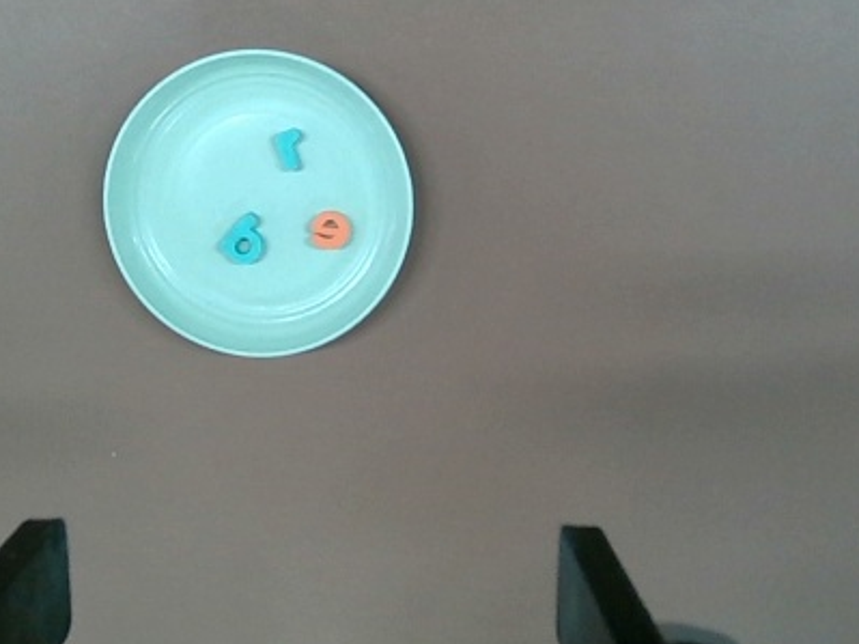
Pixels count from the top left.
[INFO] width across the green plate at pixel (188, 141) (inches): 7.9
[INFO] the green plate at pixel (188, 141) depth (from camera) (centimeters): 54.5
